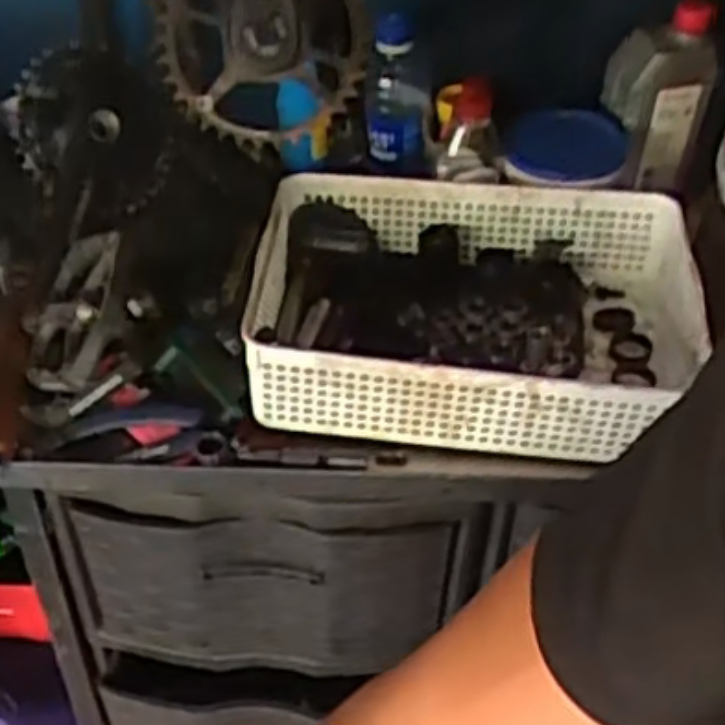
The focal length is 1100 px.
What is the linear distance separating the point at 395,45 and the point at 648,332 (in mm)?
325

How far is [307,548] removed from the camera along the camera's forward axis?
844 millimetres

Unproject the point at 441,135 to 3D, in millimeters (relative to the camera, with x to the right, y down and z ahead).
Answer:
(67, -191, 949)

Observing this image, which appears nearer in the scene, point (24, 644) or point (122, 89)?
point (122, 89)

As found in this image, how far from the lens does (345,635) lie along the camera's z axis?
0.925 m

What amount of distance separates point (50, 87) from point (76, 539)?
369mm

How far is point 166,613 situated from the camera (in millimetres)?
922

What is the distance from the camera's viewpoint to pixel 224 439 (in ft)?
2.589

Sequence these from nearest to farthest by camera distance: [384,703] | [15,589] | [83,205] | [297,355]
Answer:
[384,703], [297,355], [83,205], [15,589]

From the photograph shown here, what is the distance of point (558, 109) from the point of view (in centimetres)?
99.5

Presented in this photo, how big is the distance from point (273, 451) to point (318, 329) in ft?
0.458

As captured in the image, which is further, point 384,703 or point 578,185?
point 578,185

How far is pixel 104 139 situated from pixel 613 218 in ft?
1.408

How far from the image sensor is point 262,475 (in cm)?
78.1

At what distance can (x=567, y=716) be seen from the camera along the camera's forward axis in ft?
1.161

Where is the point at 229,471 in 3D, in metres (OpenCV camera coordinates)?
(-0.095, 0.078, 0.779)

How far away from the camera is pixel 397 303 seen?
0.920 metres

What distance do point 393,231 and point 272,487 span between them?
0.276 meters

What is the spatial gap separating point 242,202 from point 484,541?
0.389m

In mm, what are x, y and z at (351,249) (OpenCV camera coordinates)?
(-10, -96, 951)

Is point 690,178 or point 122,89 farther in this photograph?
point 690,178

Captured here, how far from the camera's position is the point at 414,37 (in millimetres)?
964

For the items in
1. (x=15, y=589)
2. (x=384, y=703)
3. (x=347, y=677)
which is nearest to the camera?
(x=384, y=703)
